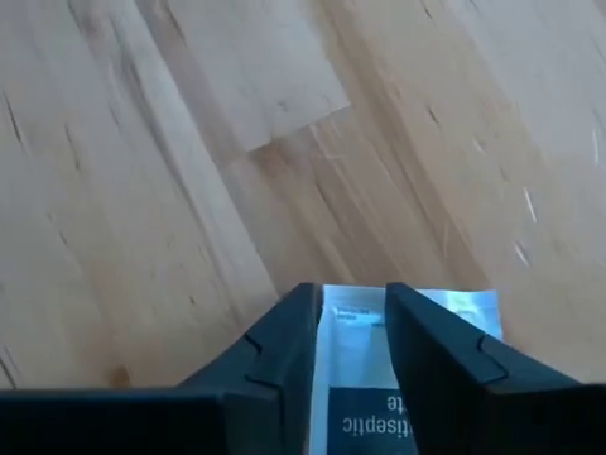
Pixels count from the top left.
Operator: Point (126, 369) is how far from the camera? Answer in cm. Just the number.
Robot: 10.3
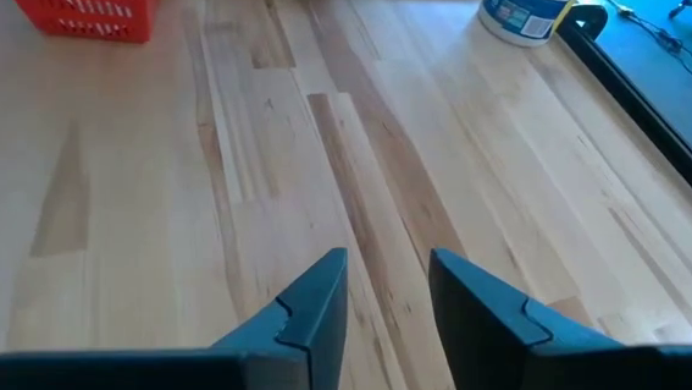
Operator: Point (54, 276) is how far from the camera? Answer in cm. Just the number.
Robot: 25.4
